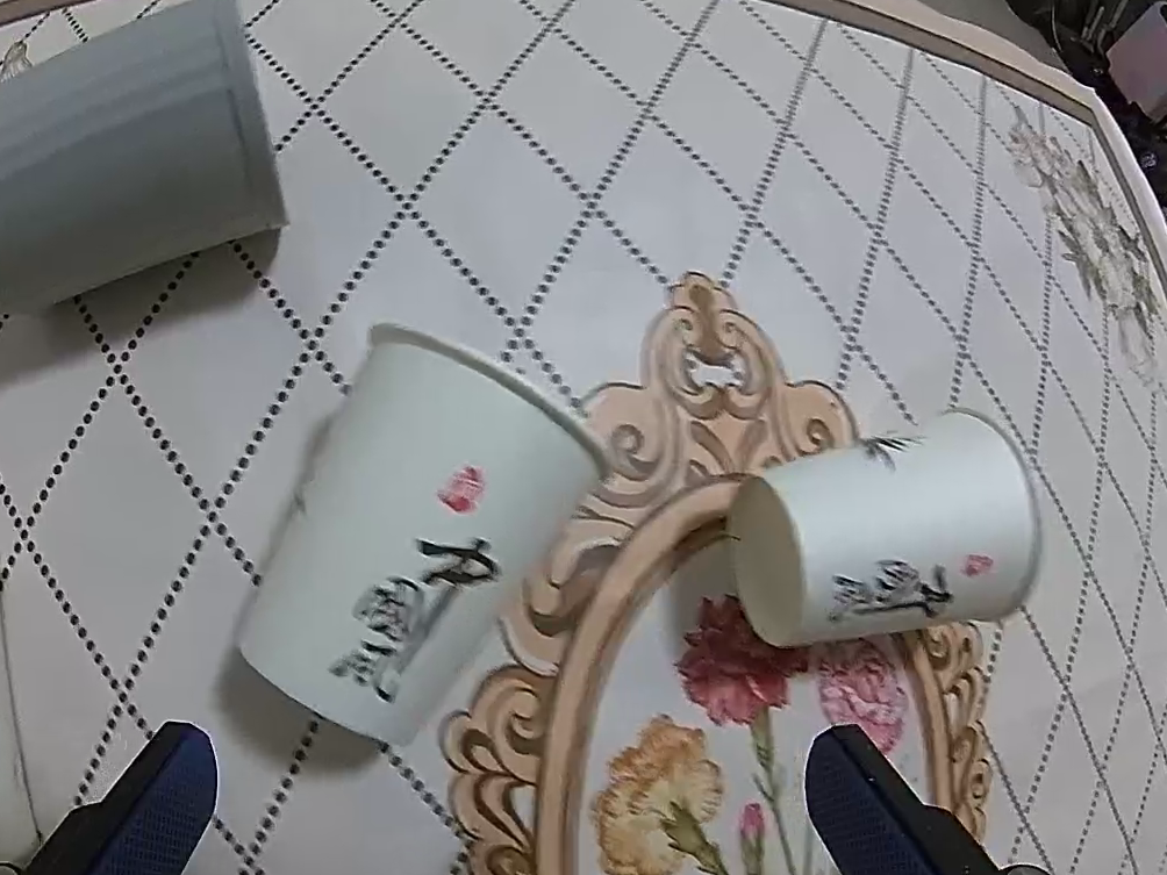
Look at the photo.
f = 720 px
Should a planner that only sees the right half of the picture be able to grasp the smaller white cup at pixel (888, 533)?
yes
If I'm facing the camera, should I look to my left or right of the grey cup at pixel (109, 156) to find the smaller white cup at pixel (888, 533)?
left
Name the side of the white paper cup at pixel (412, 539) where the grey cup at pixel (109, 156) isn't, right or left.
right
